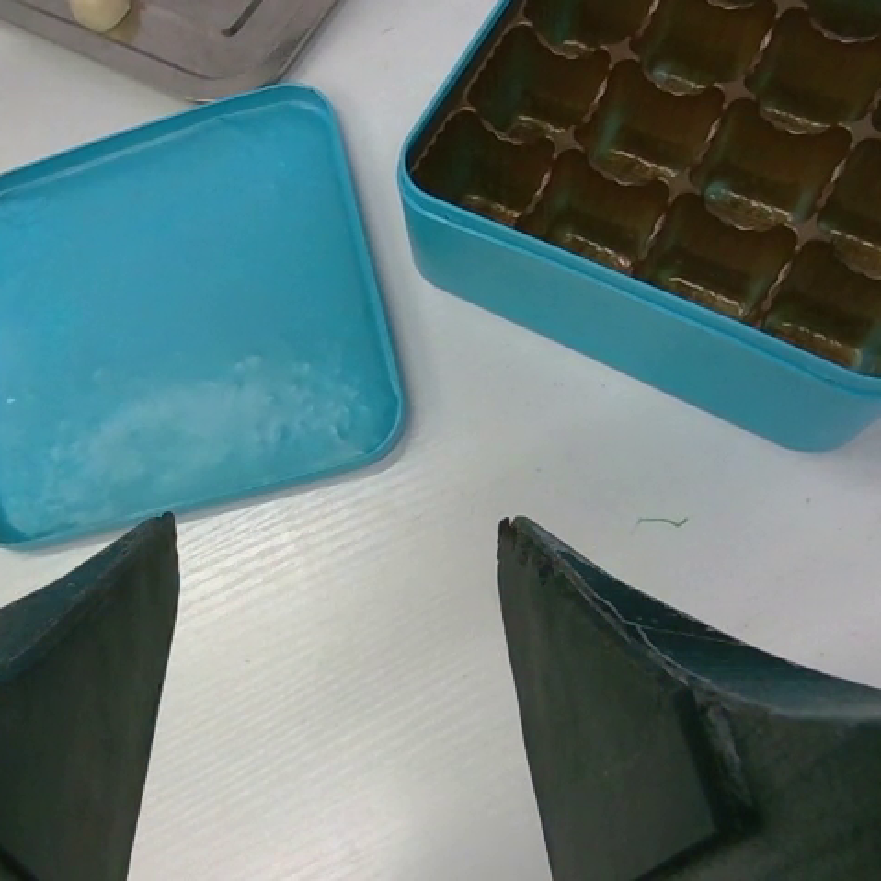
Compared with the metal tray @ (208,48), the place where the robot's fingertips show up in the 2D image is lower.
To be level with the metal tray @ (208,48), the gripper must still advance 31.5 centimetres.
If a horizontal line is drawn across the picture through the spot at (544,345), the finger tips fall below it.
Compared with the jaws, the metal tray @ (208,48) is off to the left.
